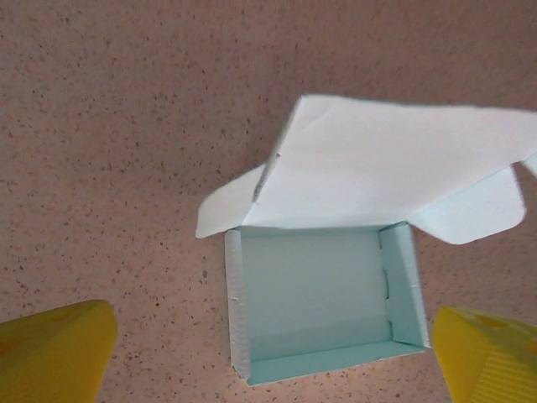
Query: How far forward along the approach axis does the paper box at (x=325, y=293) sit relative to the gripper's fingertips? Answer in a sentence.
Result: The forward offset of the paper box at (x=325, y=293) from the gripper's fingertips along the gripper's axis is 14.8 cm.
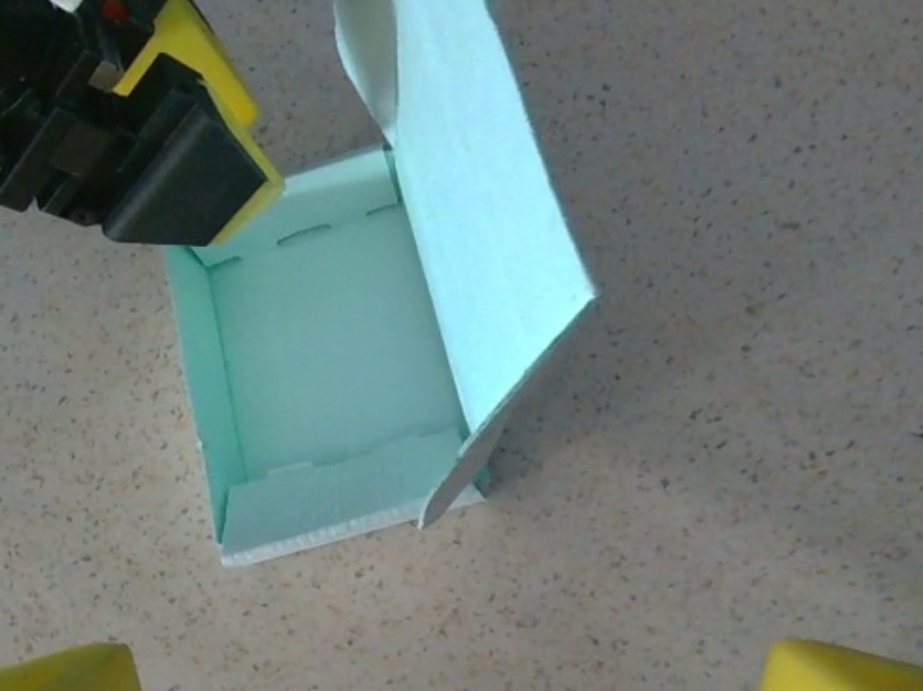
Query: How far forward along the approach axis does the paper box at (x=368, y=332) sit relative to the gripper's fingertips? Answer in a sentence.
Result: The forward offset of the paper box at (x=368, y=332) from the gripper's fingertips along the gripper's axis is 24.6 cm.
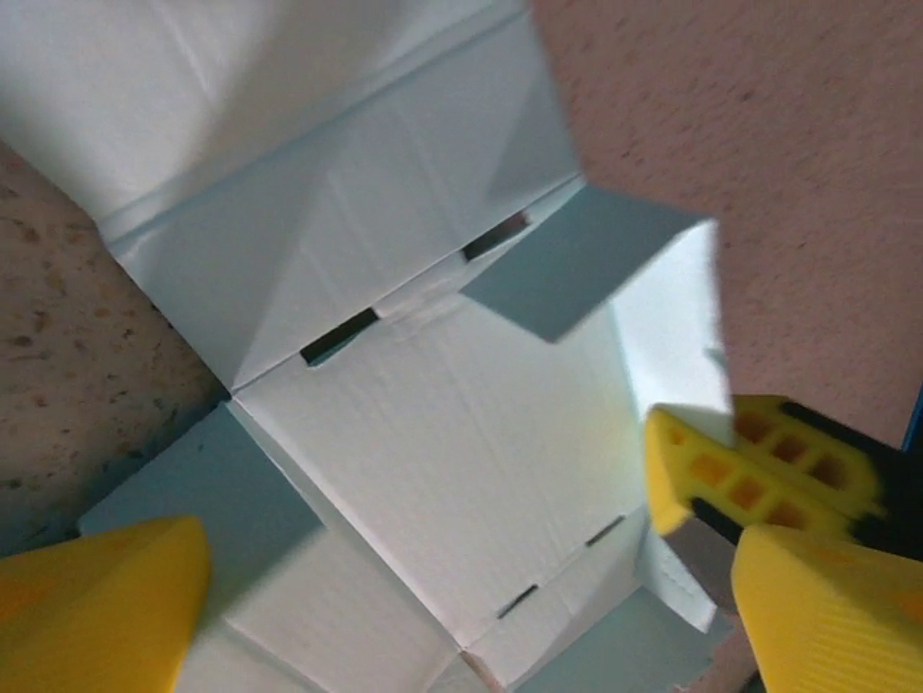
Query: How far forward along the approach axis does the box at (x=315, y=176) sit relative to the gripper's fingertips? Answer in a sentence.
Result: The forward offset of the box at (x=315, y=176) from the gripper's fingertips along the gripper's axis is 6.4 cm.
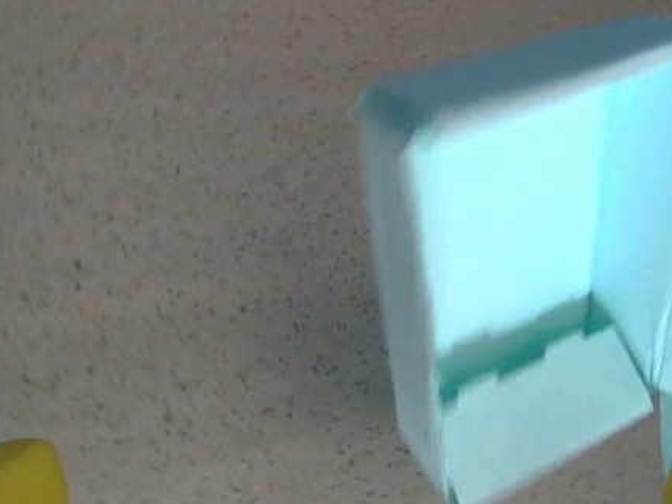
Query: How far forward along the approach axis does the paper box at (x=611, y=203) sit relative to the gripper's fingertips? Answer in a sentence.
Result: The forward offset of the paper box at (x=611, y=203) from the gripper's fingertips along the gripper's axis is 13.1 cm.
